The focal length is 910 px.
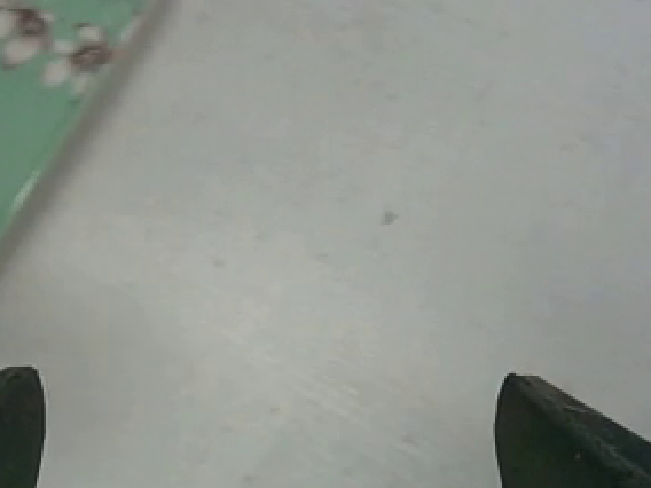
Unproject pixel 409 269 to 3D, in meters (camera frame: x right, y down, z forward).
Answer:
(0.032, 0.010, 0.348)

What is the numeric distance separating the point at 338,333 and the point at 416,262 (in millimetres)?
41

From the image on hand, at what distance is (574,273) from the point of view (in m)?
0.346

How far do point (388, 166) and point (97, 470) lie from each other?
162 millimetres

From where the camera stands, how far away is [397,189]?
359 mm

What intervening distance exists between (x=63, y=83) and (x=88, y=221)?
6.2 cm

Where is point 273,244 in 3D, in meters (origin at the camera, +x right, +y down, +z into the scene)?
(-0.020, 0.000, 0.353)

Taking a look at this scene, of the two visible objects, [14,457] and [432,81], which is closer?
[14,457]

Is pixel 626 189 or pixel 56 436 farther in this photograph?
pixel 626 189

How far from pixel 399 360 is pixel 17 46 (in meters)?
0.208

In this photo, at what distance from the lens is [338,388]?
334 millimetres

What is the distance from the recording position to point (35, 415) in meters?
0.143

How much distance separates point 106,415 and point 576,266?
0.186 m

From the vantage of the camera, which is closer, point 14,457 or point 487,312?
point 14,457

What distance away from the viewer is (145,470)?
32.6 cm

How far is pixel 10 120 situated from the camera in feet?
1.214

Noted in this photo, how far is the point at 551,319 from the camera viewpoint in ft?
1.117

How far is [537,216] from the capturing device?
354mm

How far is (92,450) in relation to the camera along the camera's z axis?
0.329 meters

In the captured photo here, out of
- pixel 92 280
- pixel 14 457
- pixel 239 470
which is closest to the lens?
pixel 14 457

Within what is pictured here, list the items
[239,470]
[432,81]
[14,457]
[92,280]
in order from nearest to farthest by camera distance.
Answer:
[14,457], [239,470], [92,280], [432,81]

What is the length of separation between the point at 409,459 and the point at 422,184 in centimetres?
10.7

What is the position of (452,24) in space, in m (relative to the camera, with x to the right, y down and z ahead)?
(0.052, -0.091, 0.381)
